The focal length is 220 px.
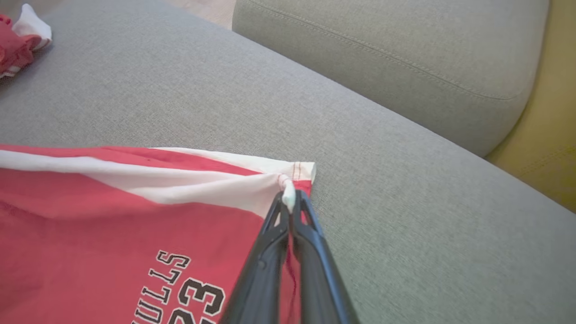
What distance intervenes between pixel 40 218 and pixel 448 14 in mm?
595

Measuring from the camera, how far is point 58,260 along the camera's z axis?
166 millimetres

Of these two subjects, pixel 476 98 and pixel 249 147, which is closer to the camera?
pixel 249 147

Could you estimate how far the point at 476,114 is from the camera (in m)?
0.332

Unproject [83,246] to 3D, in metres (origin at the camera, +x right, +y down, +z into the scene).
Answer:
(-0.163, 0.053, 0.170)

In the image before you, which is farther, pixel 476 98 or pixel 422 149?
pixel 476 98

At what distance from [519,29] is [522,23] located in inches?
0.89

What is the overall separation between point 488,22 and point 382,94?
221 mm

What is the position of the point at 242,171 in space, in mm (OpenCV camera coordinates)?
(-40, -7, 192)

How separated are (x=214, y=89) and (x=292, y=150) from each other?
0.425ft

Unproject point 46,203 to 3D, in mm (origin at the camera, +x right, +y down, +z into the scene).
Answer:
(-201, 20, 175)

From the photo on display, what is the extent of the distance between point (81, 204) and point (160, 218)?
0.066m

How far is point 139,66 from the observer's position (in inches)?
11.34

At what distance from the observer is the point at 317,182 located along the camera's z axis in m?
0.212

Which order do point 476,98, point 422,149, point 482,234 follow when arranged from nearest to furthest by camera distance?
point 482,234 → point 422,149 → point 476,98

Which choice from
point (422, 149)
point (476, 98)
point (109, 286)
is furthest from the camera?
point (476, 98)

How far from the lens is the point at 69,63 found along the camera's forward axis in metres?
0.298

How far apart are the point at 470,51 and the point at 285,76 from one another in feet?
0.969

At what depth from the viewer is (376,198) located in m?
0.206

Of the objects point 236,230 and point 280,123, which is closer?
point 236,230

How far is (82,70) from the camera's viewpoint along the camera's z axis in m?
0.288

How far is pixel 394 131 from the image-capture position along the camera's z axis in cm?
24.8

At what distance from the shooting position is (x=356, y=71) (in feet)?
1.237
